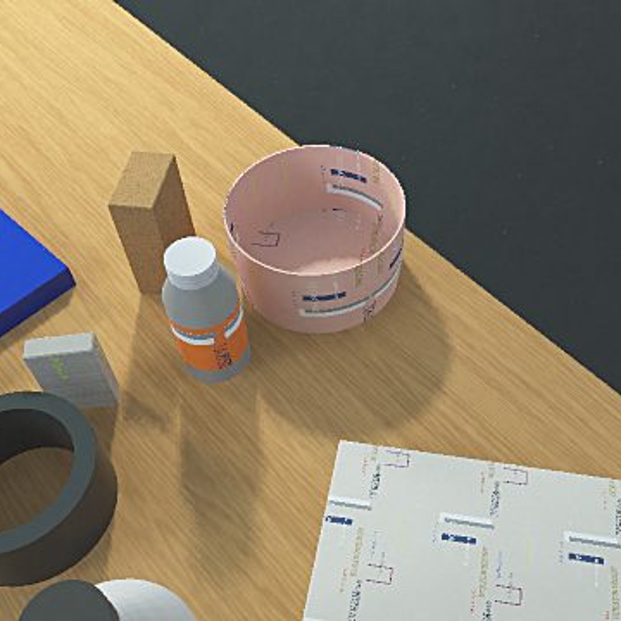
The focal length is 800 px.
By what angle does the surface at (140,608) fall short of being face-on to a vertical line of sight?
60°
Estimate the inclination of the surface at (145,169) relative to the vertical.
90°
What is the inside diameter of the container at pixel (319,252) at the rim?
0.12 metres
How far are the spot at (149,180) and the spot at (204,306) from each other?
0.10 metres
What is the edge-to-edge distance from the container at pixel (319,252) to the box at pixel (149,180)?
0.03 metres
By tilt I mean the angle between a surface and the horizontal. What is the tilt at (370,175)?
89°
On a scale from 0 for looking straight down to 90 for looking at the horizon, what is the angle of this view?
38°
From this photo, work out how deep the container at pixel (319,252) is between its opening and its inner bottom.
0.06 metres
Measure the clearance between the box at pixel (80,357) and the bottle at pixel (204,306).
0.04 metres
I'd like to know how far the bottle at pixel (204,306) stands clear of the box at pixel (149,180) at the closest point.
0.04 metres
